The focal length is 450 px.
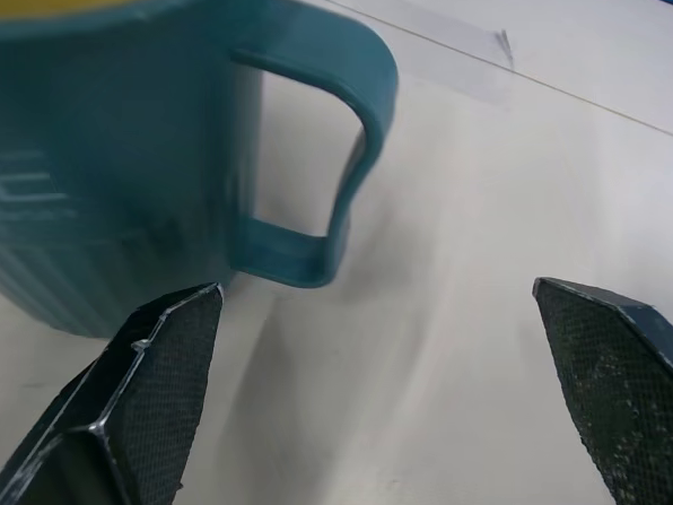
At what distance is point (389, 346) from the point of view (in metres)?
0.13

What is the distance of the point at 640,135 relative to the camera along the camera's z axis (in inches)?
8.01

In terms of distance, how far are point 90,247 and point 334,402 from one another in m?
0.07

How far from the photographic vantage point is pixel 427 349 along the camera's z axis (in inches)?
5.14

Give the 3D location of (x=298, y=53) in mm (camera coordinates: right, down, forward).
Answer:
(-6, -32, 70)

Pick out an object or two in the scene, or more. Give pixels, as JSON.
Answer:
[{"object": "loop handle", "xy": [329, 146]}]

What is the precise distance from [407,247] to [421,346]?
34mm

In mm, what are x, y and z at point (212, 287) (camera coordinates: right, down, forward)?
(-26, 8, 96)

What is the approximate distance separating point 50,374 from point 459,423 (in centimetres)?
10.6

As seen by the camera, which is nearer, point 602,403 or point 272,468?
point 602,403

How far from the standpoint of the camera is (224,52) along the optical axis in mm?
68

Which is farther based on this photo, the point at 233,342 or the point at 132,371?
the point at 233,342

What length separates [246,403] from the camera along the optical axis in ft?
0.37

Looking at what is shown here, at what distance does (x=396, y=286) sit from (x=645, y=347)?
0.256 ft

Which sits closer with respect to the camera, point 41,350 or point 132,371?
point 132,371

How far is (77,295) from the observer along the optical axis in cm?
9.5

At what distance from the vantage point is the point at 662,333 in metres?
0.07

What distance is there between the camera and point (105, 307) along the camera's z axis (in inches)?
3.99
